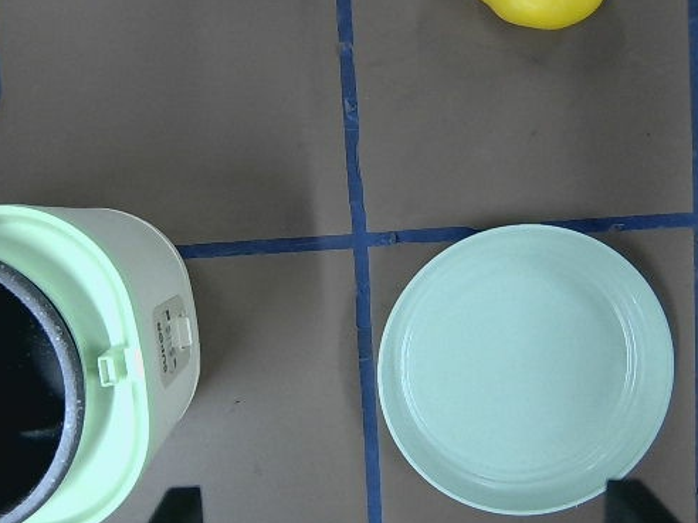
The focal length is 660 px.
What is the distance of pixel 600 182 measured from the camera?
0.461 m

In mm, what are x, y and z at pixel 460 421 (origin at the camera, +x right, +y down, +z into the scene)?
(79, 114, 470)

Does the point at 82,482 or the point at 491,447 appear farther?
the point at 491,447

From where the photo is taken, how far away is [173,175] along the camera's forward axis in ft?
1.517

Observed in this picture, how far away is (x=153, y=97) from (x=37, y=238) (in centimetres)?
19.2

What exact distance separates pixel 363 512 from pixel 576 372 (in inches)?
7.26

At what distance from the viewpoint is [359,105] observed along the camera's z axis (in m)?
0.457

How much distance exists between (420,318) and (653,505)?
325 millimetres

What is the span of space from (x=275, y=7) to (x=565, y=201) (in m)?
0.242

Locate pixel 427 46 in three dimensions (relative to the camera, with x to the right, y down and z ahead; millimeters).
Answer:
(54, -149, 454)

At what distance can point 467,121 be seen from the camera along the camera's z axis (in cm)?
45.8

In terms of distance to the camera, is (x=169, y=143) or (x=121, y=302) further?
(x=169, y=143)

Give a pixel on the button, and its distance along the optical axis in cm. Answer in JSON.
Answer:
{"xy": [176, 332], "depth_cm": 38.1}

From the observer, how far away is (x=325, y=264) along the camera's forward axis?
46.7 cm

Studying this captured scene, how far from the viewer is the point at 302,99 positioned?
457 mm

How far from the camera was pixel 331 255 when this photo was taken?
467mm

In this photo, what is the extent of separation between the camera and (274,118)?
459mm
